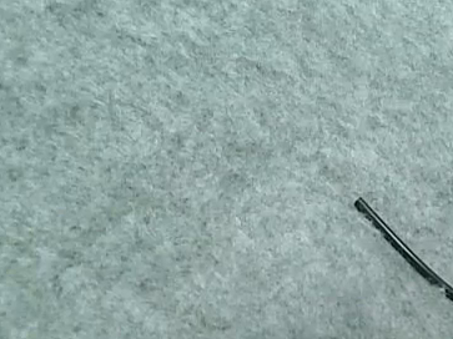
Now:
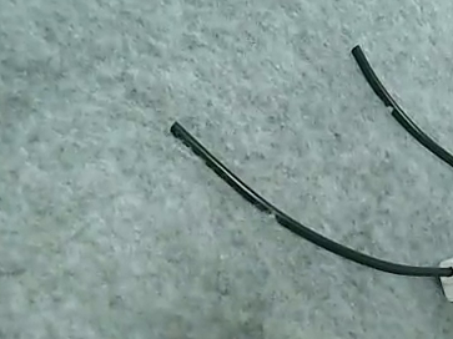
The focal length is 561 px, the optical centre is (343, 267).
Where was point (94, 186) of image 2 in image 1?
[290, 254]
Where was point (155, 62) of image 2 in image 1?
[343, 142]
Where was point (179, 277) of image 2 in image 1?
out of view
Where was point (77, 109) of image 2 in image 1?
[281, 184]
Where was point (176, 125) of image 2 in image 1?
[360, 200]
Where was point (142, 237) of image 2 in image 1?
[326, 302]
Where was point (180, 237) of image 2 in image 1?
[358, 304]
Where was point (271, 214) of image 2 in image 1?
[441, 288]
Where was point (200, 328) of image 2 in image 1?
out of view
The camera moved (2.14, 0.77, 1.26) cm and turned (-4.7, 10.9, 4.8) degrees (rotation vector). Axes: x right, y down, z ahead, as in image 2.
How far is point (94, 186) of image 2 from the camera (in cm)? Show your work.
In image 1: (290, 254)
Lens distortion: small
Corrected for the turn = (290, 254) rotated by (4.7, -10.9, -4.8) degrees = (176, 216)
Shift in x = 176 - 94 = 82 px
Pixels from centre = 176 - 343 = -167 px
Depth = (focal length * move right - pixels from centre * move ahead) / shift = (561 * 2.14 - (-167) * 1.26) / 82 = (1200.54 - (-210.42)) / 82 = 1410.96 / 82 = 17.2 cm
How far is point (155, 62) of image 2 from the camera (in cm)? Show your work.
In image 1: (343, 142)
Lens distortion: small
Corrected for the turn = (343, 142) rotated by (4.7, -10.9, -4.8) degrees = (221, 95)
Shift in x = 221 - 155 = 66 px
Pixels from centre = 221 - 343 = -122 px
Depth = (focal length * move right - pixels from centre * move ahead) / shift = (561 * 2.14 - (-122) * 1.26) / 66 = (1200.54 - (-153.72)) / 66 = 1354.26 / 66 = 20.5 cm
